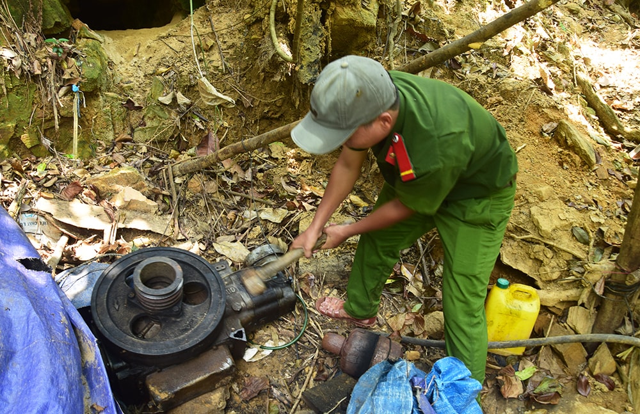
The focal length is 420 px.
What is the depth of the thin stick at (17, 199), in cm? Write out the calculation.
Edges: (23, 178), (11, 217)
True size ≈ 31.1 cm
Size in pixels = sqrt((23 - 11)^2 + (217 - 178)^2) = 41 px
Distance = focal length * true size / size in pixels = 420 * 31.1 / 41 = 318.6 cm
